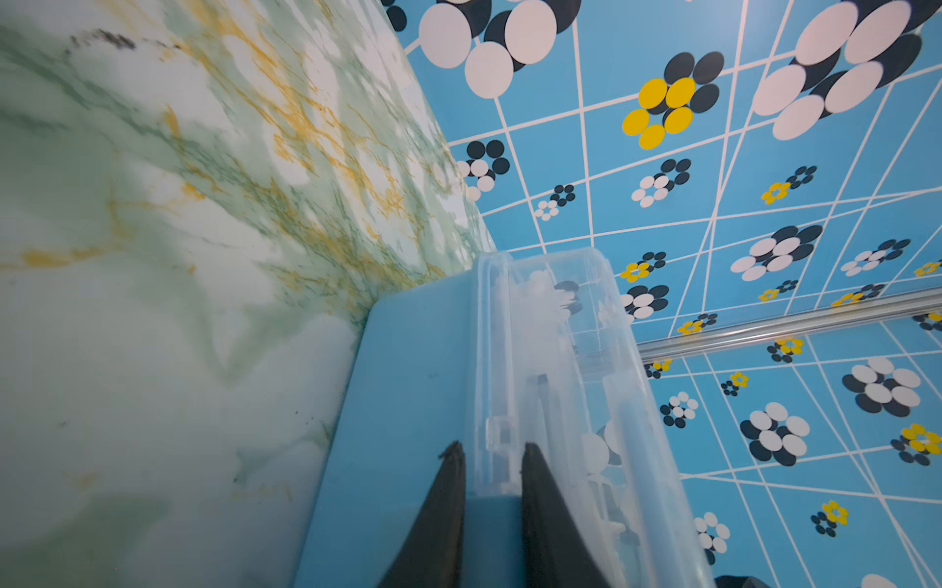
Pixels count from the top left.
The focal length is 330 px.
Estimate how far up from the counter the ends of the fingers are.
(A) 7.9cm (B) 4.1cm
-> A
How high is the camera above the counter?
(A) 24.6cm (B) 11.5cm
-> B
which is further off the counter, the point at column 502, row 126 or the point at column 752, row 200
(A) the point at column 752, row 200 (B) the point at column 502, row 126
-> A
